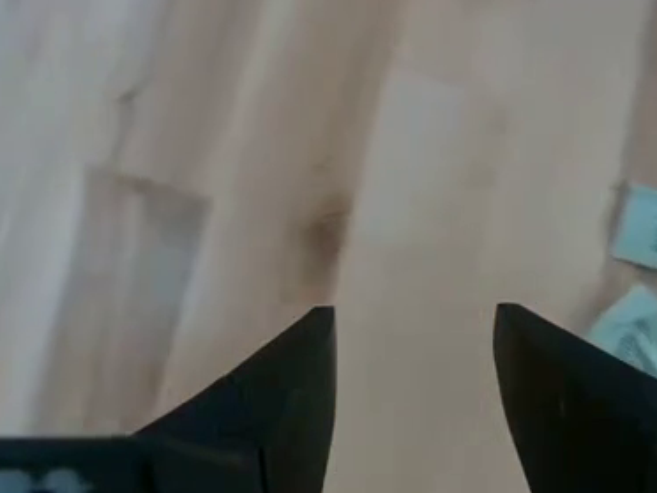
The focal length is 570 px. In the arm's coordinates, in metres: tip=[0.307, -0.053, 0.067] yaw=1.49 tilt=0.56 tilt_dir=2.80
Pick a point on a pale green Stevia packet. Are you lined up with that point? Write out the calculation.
Pale green Stevia packet: at (631, 333)
Where the gripper would land: (360, 336)
Gap right in the picture ≈ 0.094 m
Gap up in the picture ≈ 0.001 m
Picture right, in the arm's axes = (cos(yaw), sin(yaw)) = (cos(1.49), sin(1.49)) = (0.081, 0.997)
Picture up, in the arm's axes = (-sin(yaw), cos(yaw)) = (-0.997, 0.081)
Move = gap right · picture right + gap up · picture up = 0.094 · (0.081, 0.997) + 0.001 · (-0.997, 0.081) = (0.007, 0.094) m
New position = tip + move = (0.307, -0.053) + (0.007, 0.094) = (0.314, 0.041) m
Length of the move = √(0.007² + 0.094²) = 0.094 m
Lined up (within 0.02 m)? 0.094 ≥ 0.02, so no
